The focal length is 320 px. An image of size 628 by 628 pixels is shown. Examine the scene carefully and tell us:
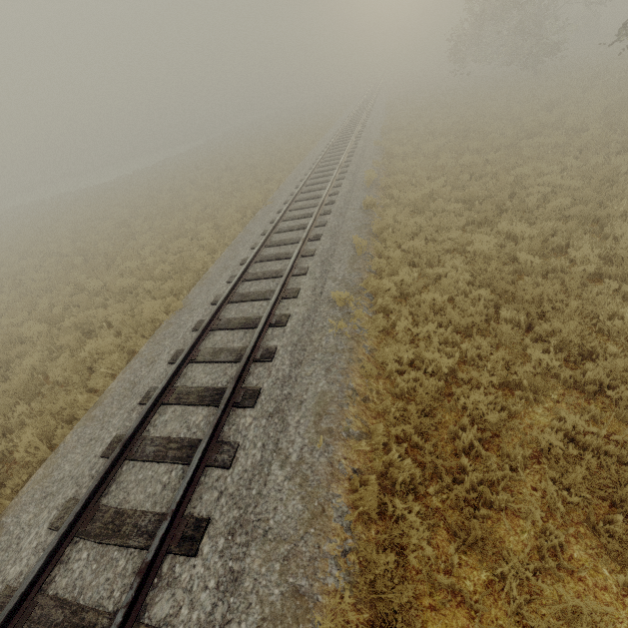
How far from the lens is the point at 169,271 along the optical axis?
1213cm

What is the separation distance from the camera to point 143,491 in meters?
4.75

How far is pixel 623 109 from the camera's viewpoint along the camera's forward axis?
14759mm

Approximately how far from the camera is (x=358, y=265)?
897 centimetres

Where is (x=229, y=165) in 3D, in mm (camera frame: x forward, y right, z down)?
(27406, -7299, -12759)

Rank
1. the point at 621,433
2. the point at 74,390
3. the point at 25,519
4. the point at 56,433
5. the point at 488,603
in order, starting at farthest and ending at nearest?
the point at 74,390
the point at 56,433
the point at 25,519
the point at 621,433
the point at 488,603

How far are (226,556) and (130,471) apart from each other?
2265 millimetres

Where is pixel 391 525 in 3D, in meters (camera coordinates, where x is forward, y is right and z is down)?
(4.06, 0.99, 2.69)

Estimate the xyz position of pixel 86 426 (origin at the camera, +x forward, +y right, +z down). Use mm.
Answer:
(6341, -4558, 2257)

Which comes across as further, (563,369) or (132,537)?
(563,369)

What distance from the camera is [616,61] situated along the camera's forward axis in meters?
22.6

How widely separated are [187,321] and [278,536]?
6.07m

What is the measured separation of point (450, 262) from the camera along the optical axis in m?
8.26

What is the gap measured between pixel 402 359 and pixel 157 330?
6509 mm

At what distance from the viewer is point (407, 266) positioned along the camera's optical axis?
8637 mm

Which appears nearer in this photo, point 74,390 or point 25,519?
point 25,519

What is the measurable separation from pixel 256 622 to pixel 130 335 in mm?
8153

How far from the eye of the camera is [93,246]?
716 inches

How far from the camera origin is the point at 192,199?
20766 millimetres

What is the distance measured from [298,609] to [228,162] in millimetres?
31449

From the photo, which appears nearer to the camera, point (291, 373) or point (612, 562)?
point (612, 562)

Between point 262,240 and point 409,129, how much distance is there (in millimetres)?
16137

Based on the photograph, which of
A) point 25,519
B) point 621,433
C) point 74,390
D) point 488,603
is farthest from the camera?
point 74,390
